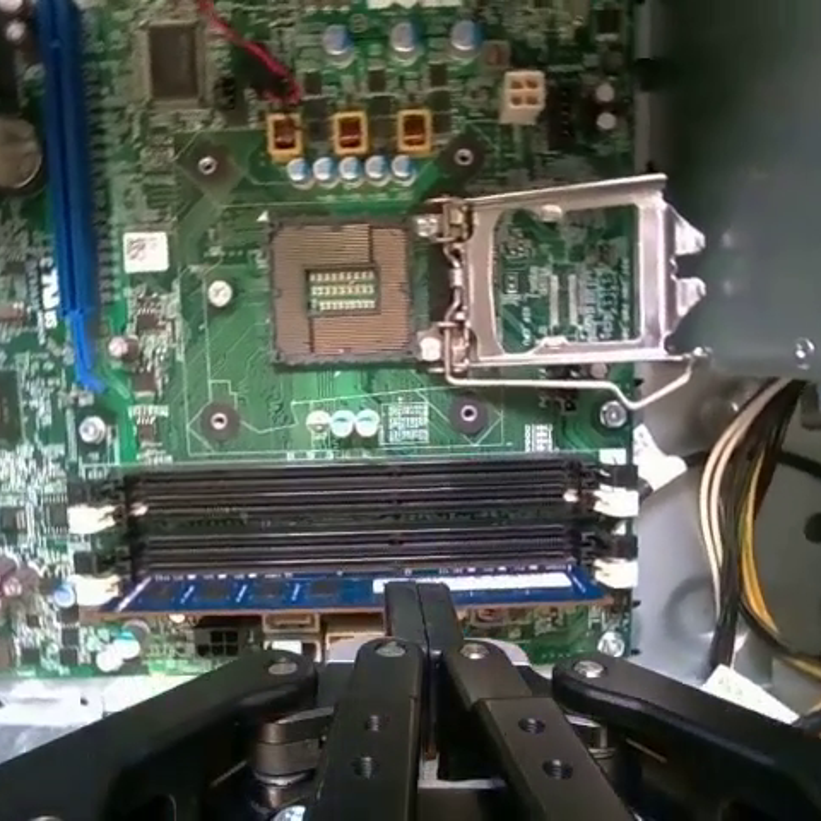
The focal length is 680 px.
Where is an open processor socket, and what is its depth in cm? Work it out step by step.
Location: (336, 289)
Edge pixels: (338, 221), (343, 361)
Apparent span = √((343 − 338)² + (361 − 221)²) = 140 px
Actual span ≈ 4.0 cm
Depth = focal length × actual span ÷ apparent span = 680 × 4.0 ÷ 140 = 19.4 cm
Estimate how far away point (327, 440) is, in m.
0.203
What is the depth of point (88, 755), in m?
0.085
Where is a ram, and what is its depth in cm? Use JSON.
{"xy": [248, 592], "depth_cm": 18.8}
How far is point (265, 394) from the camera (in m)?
0.202
